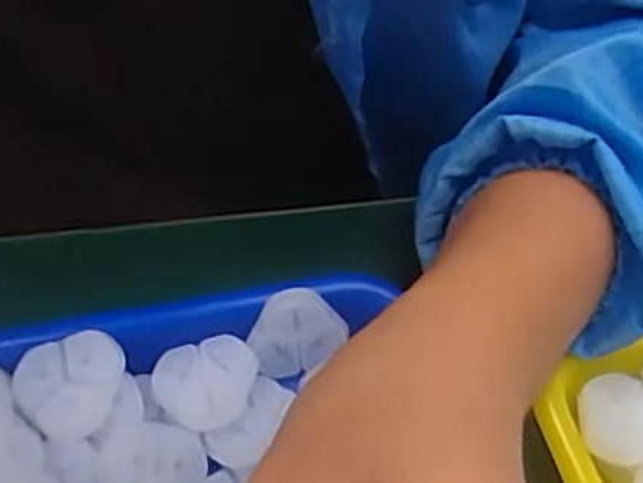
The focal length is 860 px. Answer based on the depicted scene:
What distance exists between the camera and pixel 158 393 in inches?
12.08

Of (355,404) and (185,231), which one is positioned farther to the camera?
(185,231)

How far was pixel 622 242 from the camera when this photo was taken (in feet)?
0.933

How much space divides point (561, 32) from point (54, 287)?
0.810ft

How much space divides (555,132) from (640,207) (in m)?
0.037

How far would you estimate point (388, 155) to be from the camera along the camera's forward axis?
0.390 metres

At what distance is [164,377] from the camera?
1.014 ft

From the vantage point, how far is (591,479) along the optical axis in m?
0.286

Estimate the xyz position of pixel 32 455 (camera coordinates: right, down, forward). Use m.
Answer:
(-0.094, 0.069, 0.283)

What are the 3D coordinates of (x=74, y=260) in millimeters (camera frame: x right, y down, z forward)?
(-113, 9, 399)

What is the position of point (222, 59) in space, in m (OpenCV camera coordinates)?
(-0.043, -0.079, 0.376)

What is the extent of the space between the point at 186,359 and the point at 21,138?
0.130 metres

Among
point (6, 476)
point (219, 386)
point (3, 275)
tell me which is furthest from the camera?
point (3, 275)

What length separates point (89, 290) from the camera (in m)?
0.402

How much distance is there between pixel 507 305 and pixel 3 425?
167mm

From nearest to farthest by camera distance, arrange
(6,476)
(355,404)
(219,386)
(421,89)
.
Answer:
1. (355,404)
2. (6,476)
3. (219,386)
4. (421,89)

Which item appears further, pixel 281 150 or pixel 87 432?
pixel 281 150

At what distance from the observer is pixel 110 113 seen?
0.378m

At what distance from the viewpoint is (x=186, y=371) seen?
0.309 metres

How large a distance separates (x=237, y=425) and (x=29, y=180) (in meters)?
0.153

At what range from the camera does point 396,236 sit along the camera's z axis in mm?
407

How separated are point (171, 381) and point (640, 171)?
0.585ft

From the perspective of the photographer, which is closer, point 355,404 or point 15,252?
point 355,404
